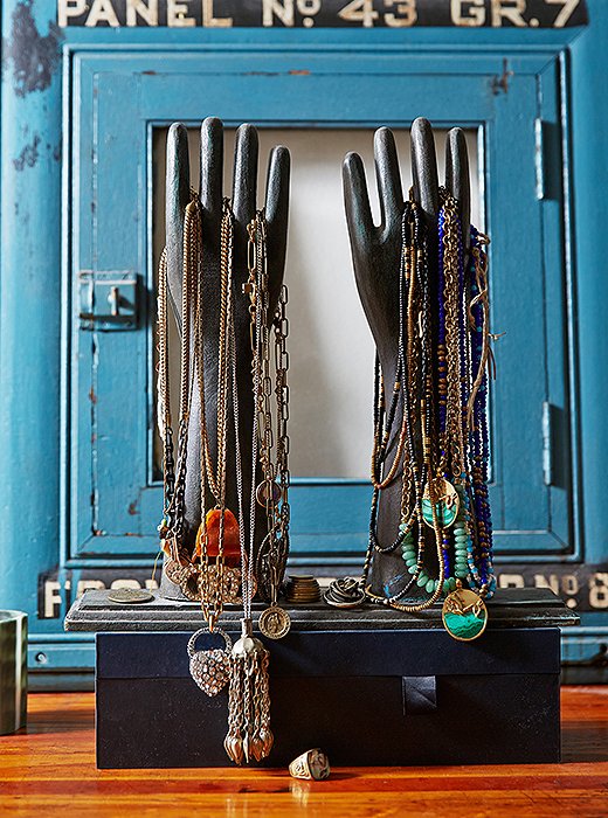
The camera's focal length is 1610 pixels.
A grasp on the black wooden hand mold at pixel (x=211, y=283) requires a jaw opening of about 8.4 centimeters.
Looking through the camera, the black box is about 115.9 centimeters away.
Physically, the beaded necklace at pixel (x=437, y=430) is about 32.4 centimeters in length.
The overall length of the tassel pendant at pixel (x=248, y=700) works out to 10.1 centimeters.
The estimated length of the black box is 33.1 centimeters.
